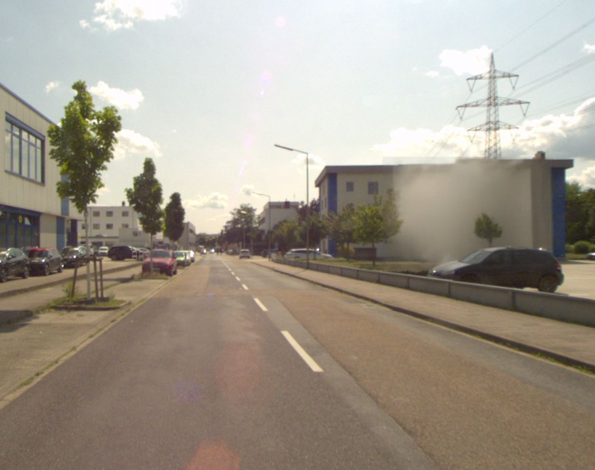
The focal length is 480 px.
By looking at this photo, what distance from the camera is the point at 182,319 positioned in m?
11.1

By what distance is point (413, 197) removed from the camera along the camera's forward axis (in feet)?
224

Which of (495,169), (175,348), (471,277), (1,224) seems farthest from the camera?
(495,169)

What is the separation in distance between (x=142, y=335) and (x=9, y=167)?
900 inches

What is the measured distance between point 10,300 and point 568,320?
46.5 feet

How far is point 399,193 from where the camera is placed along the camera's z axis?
68190 millimetres

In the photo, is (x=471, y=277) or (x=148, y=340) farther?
(x=471, y=277)

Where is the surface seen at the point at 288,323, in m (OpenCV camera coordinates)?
(-0.29, 1.95, 10.64)

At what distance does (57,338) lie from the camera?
338 inches

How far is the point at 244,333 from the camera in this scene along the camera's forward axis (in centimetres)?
917

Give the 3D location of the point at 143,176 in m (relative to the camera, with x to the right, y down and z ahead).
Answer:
(-8.58, -3.22, 25.42)

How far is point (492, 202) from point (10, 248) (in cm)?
6065

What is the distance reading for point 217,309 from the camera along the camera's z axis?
12.5 metres

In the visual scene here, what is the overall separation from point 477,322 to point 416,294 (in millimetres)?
5688

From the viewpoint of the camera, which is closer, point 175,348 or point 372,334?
point 175,348

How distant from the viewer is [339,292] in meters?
18.6

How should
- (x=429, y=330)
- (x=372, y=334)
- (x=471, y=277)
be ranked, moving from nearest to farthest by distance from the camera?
(x=372, y=334) → (x=429, y=330) → (x=471, y=277)

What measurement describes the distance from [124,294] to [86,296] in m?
2.10

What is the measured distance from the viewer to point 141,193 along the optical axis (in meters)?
25.0

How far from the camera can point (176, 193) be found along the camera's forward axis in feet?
129

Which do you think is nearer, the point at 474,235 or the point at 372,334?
the point at 372,334

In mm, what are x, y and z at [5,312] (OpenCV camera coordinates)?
(-7253, 1921, 10812)

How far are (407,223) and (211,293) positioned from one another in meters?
53.9
